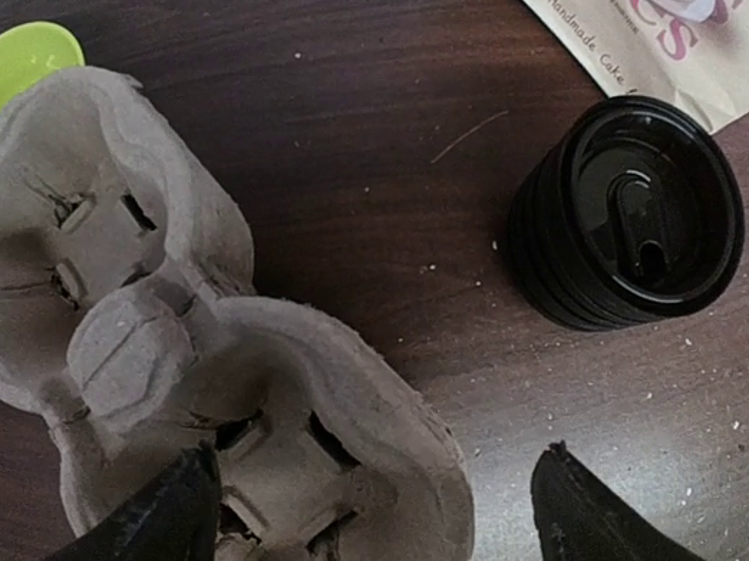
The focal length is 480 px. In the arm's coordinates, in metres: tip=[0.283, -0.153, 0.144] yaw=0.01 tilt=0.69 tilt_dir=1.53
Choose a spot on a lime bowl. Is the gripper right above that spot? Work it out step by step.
Lime bowl: pixel (27, 52)
Where the gripper would land: (373, 460)
Gap right in the picture ≈ -0.200 m
Gap up in the picture ≈ 0.184 m
Picture right, in the arm's axes = (cos(yaw), sin(yaw)) = (cos(0.01), sin(0.01)) = (1.000, 0.010)
Picture up, in the arm's axes = (-sin(yaw), cos(yaw)) = (-0.010, 1.000)
Move = gap right * picture right + gap up * picture up = -0.200 * (1.000, 0.010) + 0.184 * (-0.010, 1.000) = (-0.202, 0.182) m
New position = tip + move = (0.283, -0.153) + (-0.202, 0.182) = (0.081, 0.029) m
Distance to move = sqrt((-0.202)^2 + 0.182^2) = 0.272 m
Lined up (within 0.02 m)? 0.272 >= 0.02, so no
